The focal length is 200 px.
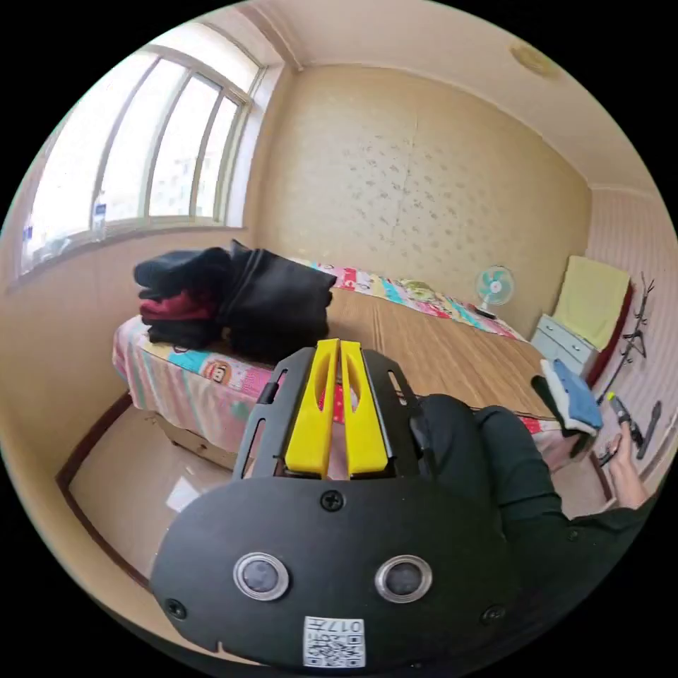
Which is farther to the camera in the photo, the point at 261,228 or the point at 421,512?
the point at 261,228

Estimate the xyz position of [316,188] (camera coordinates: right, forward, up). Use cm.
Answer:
(-26.1, 155.0, 151.6)

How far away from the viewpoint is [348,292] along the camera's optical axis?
4.171 ft

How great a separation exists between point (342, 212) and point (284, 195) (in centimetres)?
61.2

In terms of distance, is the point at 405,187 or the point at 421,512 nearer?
the point at 421,512

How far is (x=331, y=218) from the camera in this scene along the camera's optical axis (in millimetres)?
1685

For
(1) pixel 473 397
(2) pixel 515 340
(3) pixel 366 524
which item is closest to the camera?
(3) pixel 366 524

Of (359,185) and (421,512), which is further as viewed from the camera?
(359,185)

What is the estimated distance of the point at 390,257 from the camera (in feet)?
5.99

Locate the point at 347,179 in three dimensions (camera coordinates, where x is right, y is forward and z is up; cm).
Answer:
(4.5, 149.1, 158.9)

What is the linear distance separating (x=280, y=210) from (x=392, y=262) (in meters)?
1.25

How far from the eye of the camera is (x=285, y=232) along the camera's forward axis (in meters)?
1.76

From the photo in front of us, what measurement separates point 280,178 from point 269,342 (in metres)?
2.00

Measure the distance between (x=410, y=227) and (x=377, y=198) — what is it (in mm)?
431

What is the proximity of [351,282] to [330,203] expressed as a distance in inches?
35.82

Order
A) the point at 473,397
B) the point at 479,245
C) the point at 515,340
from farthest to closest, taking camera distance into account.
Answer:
the point at 479,245 > the point at 515,340 > the point at 473,397

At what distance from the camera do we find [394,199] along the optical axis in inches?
61.32

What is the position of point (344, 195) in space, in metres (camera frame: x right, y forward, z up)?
(0.012, 1.574, 1.431)

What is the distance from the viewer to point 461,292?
193.4 cm

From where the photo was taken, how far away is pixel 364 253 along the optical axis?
1.83m

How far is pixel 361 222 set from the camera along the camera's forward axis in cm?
169.0

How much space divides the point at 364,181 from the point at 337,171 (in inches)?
11.16

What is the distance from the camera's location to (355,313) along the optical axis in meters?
0.97
